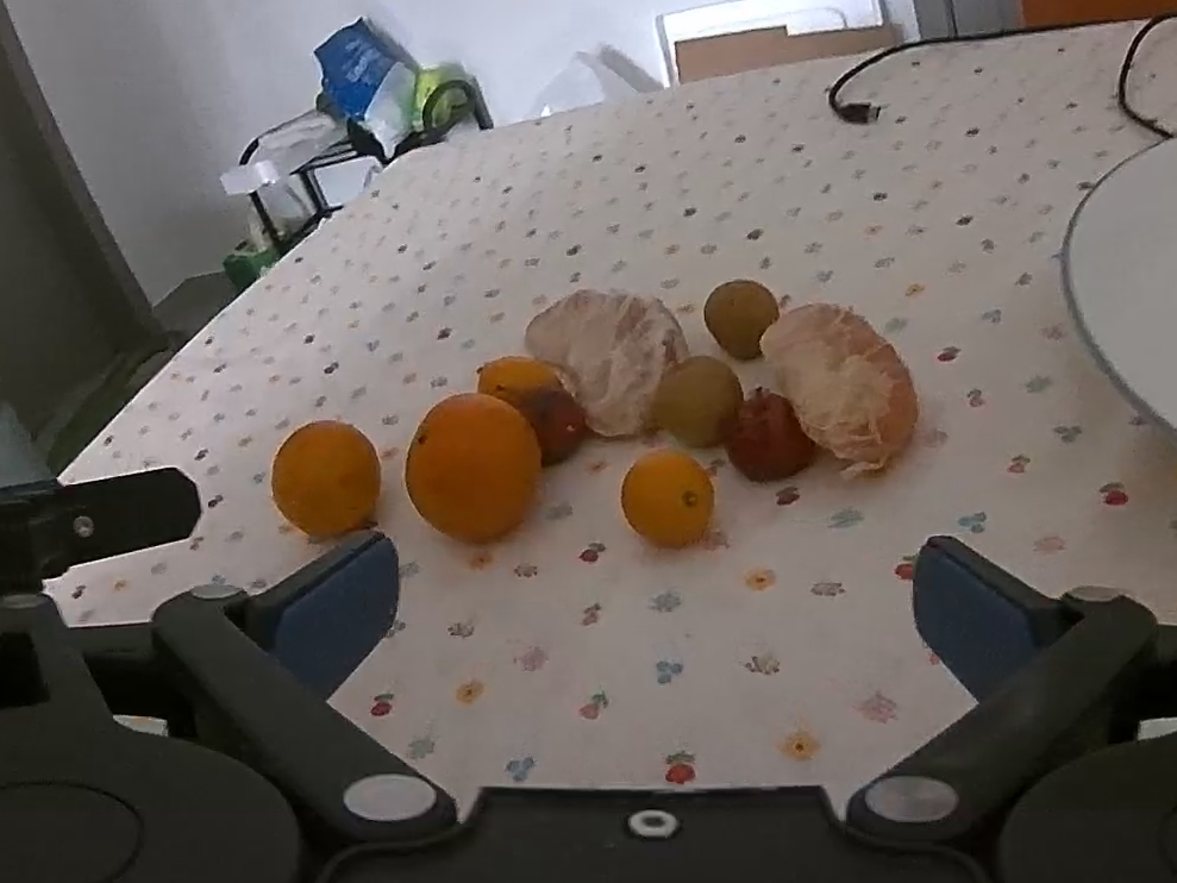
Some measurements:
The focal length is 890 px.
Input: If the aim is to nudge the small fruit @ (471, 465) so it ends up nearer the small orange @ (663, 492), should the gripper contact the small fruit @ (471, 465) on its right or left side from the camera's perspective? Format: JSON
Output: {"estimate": "left"}
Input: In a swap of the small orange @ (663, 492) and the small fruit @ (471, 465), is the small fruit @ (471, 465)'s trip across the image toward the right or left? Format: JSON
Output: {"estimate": "right"}
